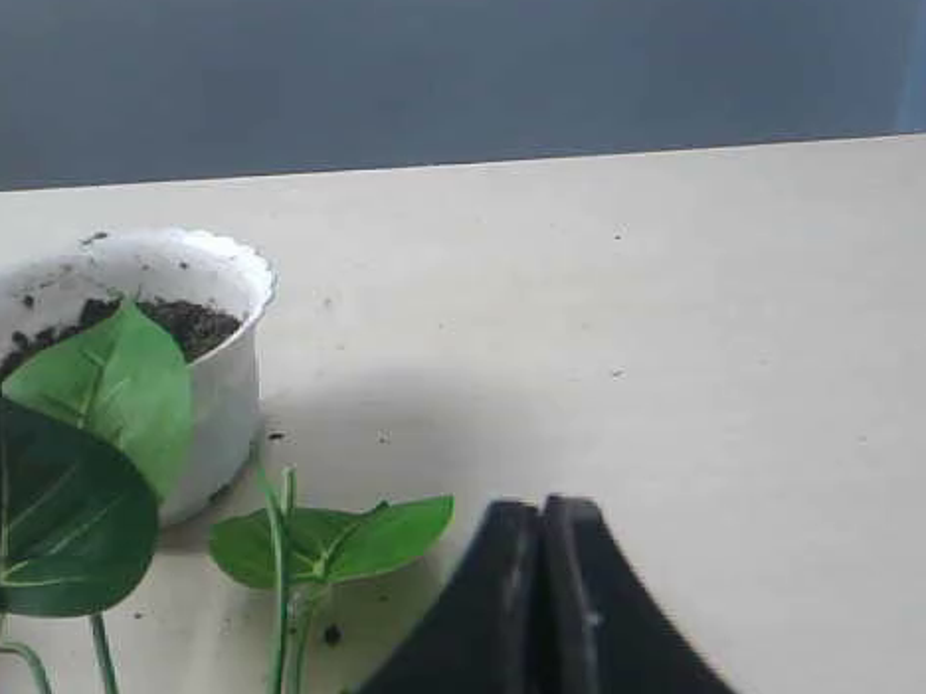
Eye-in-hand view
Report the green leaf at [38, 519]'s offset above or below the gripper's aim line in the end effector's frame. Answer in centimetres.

Move the gripper 6.3 cm down.

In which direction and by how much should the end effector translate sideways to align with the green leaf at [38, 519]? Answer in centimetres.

Probably 12.5 cm left.

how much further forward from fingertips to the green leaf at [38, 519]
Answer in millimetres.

112 mm from the fingertips.

